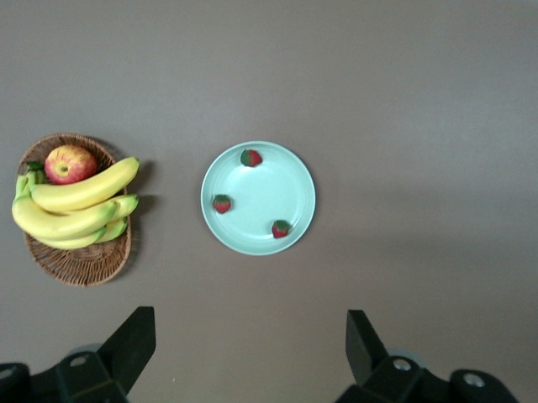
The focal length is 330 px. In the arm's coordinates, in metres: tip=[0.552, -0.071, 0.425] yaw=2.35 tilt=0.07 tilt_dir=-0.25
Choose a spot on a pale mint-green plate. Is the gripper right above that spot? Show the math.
Pale mint-green plate: at (273, 191)
Going straight down, the gripper lands at: (280, 210)
Offset right in the image ~ -0.010 m
Offset up in the image ~ 0.035 m
Image right, in the arm's axes = (cos(yaw), sin(yaw)) = (cos(2.35), sin(2.35)) = (-0.703, 0.711)
Image up, in the arm's axes = (-sin(yaw), cos(yaw)) = (-0.711, -0.703)
Move = offset right * image right + offset up * image up = -0.010 * (-0.703, 0.711) + 0.035 * (-0.711, -0.703) = (-0.018, -0.032) m
Target = tip + move = (0.552, -0.071) + (-0.018, -0.032) = (0.534, -0.103) m
Length of the move = sqrt((-0.018)**2 + (-0.032)**2) = 0.037 m
Lined up (within 0.02 m)? 0.037 >= 0.02, so no
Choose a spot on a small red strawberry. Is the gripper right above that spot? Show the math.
Small red strawberry: at (281, 227)
Going straight down, the gripper lands at: (280, 210)
Offset right in the image ~ 0.002 m
Offset up in the image ~ -0.026 m
Image right, in the arm's axes = (cos(yaw), sin(yaw)) = (cos(2.35), sin(2.35)) = (-0.703, 0.711)
Image up, in the arm's axes = (-sin(yaw), cos(yaw)) = (-0.711, -0.703)
Move = offset right * image right + offset up * image up = 0.002 * (-0.703, 0.711) + (-0.026) * (-0.711, -0.703) = (0.017, 0.020) m
Target = tip + move = (0.552, -0.071) + (0.017, 0.020) = (0.569, -0.051) m
Length of the move = sqrt(0.017**2 + 0.020**2) = 0.026 m
Lined up (within 0.02 m)? 0.026 >= 0.02, so no
